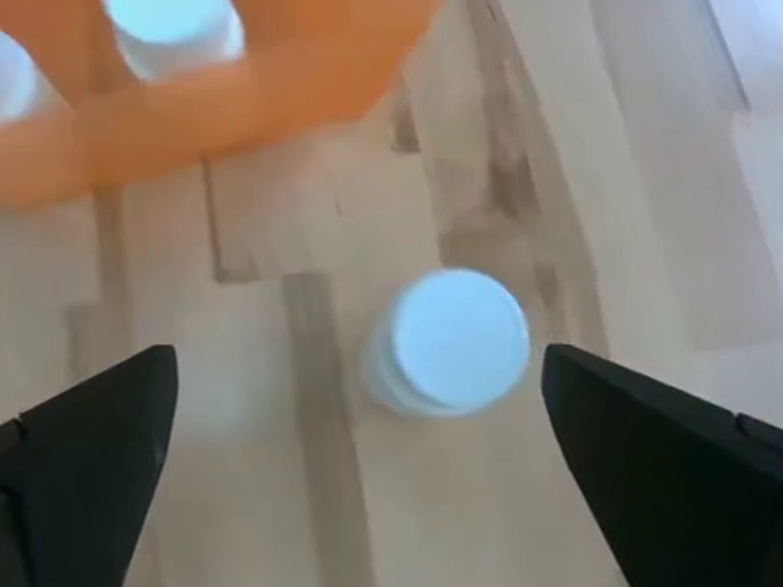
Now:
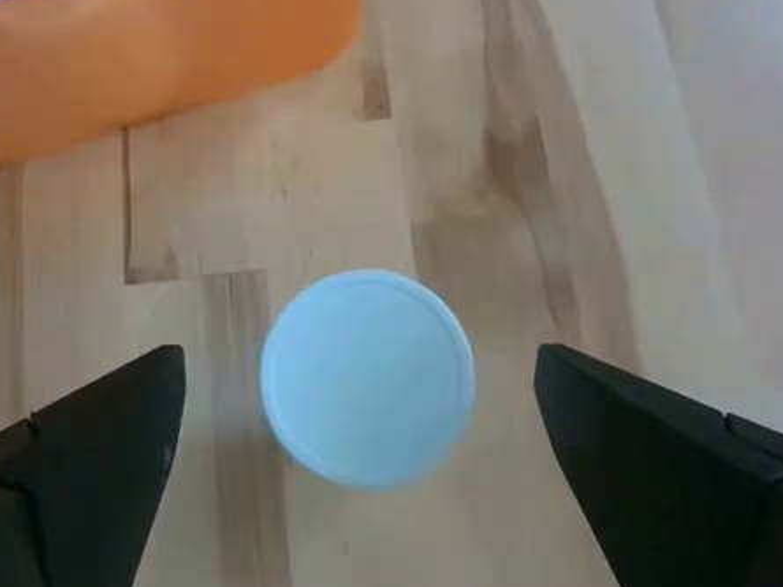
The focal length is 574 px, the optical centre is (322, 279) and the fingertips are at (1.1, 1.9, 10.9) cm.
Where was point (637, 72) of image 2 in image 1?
[598, 121]
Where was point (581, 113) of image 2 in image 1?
[558, 150]
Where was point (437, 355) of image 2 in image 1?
[501, 340]
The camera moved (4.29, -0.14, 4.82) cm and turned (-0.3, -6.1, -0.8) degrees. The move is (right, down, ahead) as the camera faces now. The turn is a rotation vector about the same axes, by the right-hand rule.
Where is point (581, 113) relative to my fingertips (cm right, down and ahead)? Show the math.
Match in image 1: (558, 150)
Lens distortion: small
Without the rotation = (558, 150) rotated by (0.3, 6.1, 0.8) degrees = (635, 144)
Parallax in x = 635 - 581 = 54 px
Pixels from centre = 635 - 322 = 313 px
Depth = (focal length × move right - pixels from centre × move ahead) / parallax = (574 × 4.29 - 313 × 4.82) / 54 = (2462.46 - 1508.66) / 54 = 953.8 / 54 = 17.7 cm
Right of the camera = (x - centre x) × depth / focal length = (581 - 322) × 17.7 / 574 = 8.0 cm
Down from the camera = (y - centre y) × depth / focal length = (113 - 279) × 17.7 / 574 = -5.1 cm
Offset = (right, down, depth) - fingertips = (8.0, -5.1, 17.7) - (1.1, 1.9, 10.9) = (6.9, -7.0, 6.8) cm
Would closing now pinch that exact spot? no
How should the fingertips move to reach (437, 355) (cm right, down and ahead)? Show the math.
Match in image 1: (501, 340)
Lens distortion: small
Without the rotation = (501, 340) rotated by (0.3, 6.1, 0.8) degrees = (570, 342)
Parallax in x = 570 - 437 = 133 px
Pixels from centre = 570 - 322 = 248 px
Depth = (focal length × move right - pixels from centre × move ahead) / parallax = (574 × 4.29 - 248 × 4.82) / 133 = (2462.46 - 1195.36) / 133 = 1267.1 / 133 = 9.5 cm
Right of the camera = (x - centre x) × depth / focal length = (437 - 322) × 9.5 / 574 = 1.9 cm
Down from the camera = (y - centre y) × depth / focal length = (355 - 279) × 9.5 / 574 = 1.3 cm
Offset = (right, down, depth) - fingertips = (1.9, 1.3, 9.5) - (1.1, 1.9, 10.9) = (0.8, -0.6, -1.4) cm
Would closing now pinch that exact spot? maybe
